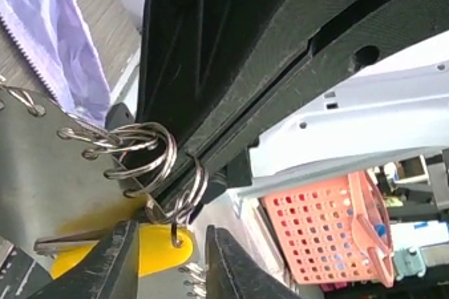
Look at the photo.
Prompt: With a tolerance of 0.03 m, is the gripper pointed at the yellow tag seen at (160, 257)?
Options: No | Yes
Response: Yes

